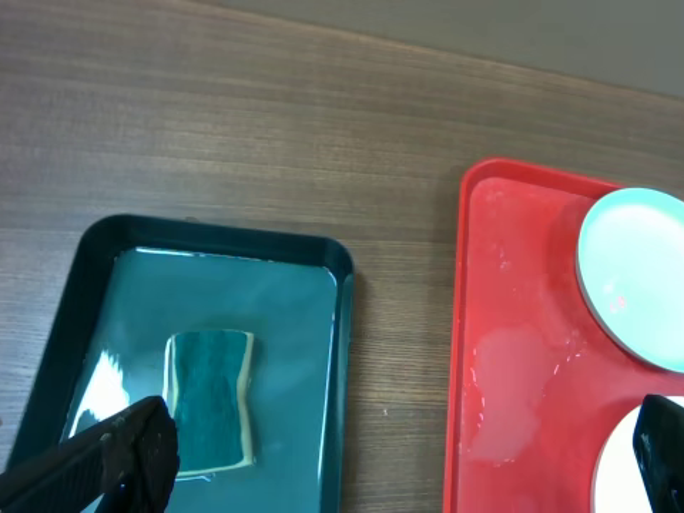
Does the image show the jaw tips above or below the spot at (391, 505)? Above
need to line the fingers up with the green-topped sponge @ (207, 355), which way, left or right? left
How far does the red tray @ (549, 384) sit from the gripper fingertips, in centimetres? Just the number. 32.0
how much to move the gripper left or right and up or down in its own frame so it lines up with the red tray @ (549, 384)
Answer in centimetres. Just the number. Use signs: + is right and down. 11.9, 19.0
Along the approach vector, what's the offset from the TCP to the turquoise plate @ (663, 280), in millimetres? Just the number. 324
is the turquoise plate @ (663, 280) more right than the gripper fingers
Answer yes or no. Yes
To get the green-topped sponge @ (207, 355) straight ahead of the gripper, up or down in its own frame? down
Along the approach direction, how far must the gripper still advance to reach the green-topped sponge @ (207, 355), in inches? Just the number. 6.9
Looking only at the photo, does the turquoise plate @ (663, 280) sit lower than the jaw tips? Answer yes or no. No
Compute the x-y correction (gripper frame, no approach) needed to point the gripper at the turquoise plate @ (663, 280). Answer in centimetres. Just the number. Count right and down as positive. 25.1, 14.5
